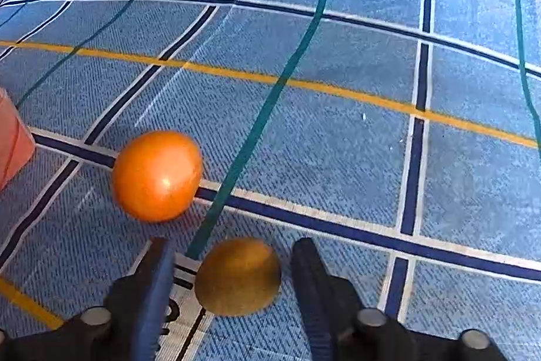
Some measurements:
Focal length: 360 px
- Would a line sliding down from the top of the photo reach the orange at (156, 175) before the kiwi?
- Yes.
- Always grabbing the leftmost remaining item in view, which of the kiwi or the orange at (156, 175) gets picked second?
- The kiwi.
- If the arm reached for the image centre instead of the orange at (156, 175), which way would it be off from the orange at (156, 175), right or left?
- Right.
